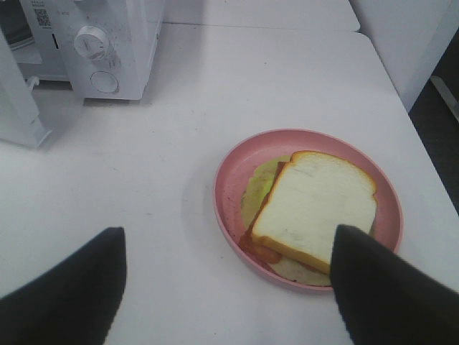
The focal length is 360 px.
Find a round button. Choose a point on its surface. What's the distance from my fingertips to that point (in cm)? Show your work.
Where the fingertips would meet: pixel (229, 251), depth: about 12.0 cm
Round button: pixel (104, 82), depth: about 48.6 cm
Forward = object depth - fingertip depth = 48.6 - 12.0 = 36.6 cm
Right of the fingertips: about -16.9 cm
Down from the fingertips: about -13.4 cm
Distance = sqrt(forward^2 + right^2 + down^2) = sqrt(36.6^2 + (-16.9)^2 + (-13.4)^2) = 42.5 cm
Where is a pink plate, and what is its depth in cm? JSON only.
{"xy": [265, 146], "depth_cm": 46.1}
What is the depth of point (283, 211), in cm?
36.3
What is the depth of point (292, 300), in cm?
35.2
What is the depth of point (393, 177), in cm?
46.2
